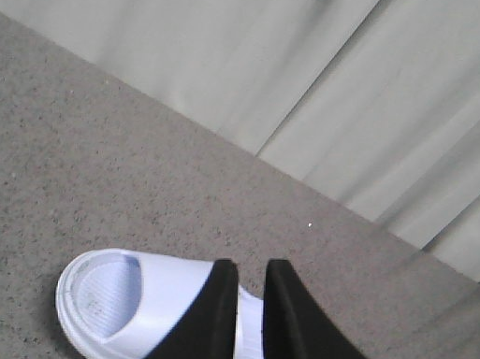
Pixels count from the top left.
shift to point the gripper at the slipper @ (121,297): left 9.3cm and down 13.6cm
forward gap from fingertips along the gripper's axis to the slipper @ (121,297): 18.2cm
